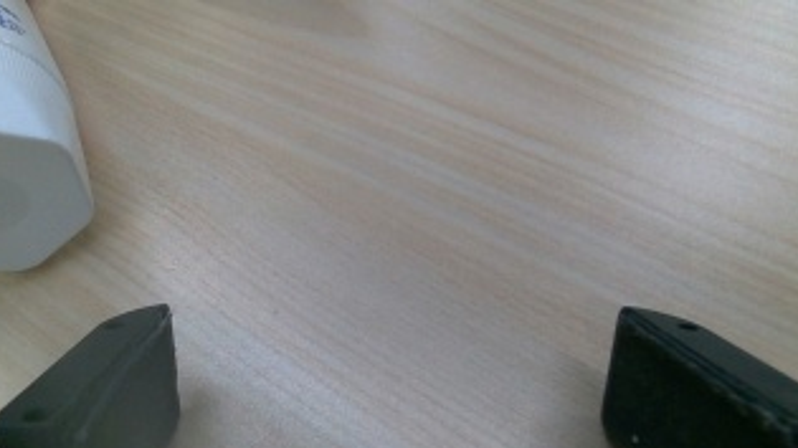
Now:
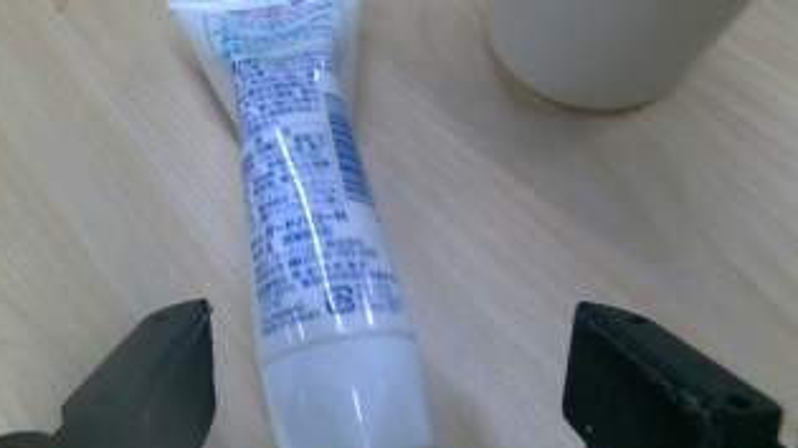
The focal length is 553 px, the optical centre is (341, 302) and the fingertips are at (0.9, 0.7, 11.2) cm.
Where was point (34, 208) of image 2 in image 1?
out of view
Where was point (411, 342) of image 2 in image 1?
[32, 61]
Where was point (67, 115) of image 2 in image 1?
out of view
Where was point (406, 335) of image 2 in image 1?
[21, 52]
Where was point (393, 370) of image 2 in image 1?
out of view
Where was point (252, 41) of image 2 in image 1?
out of view
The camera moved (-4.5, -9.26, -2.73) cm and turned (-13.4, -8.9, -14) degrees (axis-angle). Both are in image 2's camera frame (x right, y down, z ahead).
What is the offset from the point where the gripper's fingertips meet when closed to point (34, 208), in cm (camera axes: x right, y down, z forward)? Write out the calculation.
In image 1: out of view, so can't triangulate
Depth ≈ 17.5 cm
Right of the camera = (x - centre x) × depth / focal length = (34 - 341) × 17.5 / 553 = -9.7 cm
Down from the camera = (y - centre y) × depth / focal length = (208 - 302) × 17.5 / 553 = -3.0 cm
Offset = (right, down, depth) - fingertips = (-9.7, -3.0, 17.5) - (0.9, 0.7, 11.2) = (-10.6, -3.7, 6.3) cm
Between the fingers? no
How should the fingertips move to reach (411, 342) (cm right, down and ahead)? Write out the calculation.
In image 1: (32, 61)
Lens distortion: small
With the camera's turn undone = (32, 61) rotated by (13.4, 8.9, 14) degrees = (185, -156)
Parallax in y = -156 - 342 = -498 px
Pixels from centre = -156 - 302 = -458 px
Depth = (focal length × move down - pixels from centre × move ahead) / parallax = (553 × (-9.26) - (-458) × (-2.73)) / (-498) = (-5120.78 - 1250.34) / (-498) = -6371.12 / (-498) = 12.8 cm
Right of the camera = (x - centre x) × depth / focal length = (411 - 341) × 12.8 / 553 = 1.6 cm
Down from the camera = (y - centre y) × depth / focal length = (342 - 302) × 12.8 / 553 = 0.9 cm
Offset = (right, down, depth) - fingertips = (1.6, 0.9, 12.8) - (0.9, 0.7, 11.2) = (0.7, 0.2, 1.6) cm
Between the fingers? maybe
